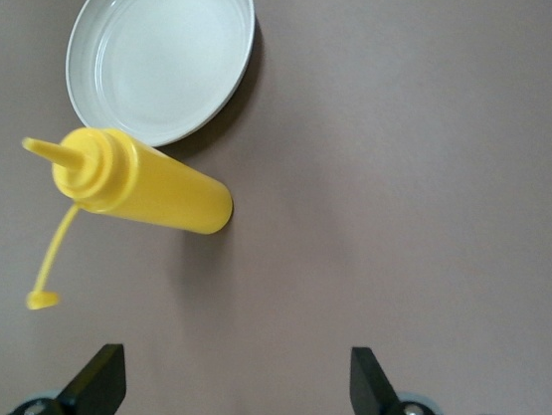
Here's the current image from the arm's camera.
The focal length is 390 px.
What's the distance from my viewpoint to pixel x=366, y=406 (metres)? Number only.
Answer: 0.124
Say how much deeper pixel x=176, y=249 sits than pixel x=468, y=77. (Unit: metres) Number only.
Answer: 0.052
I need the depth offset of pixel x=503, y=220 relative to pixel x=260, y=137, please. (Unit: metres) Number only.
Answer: -0.062
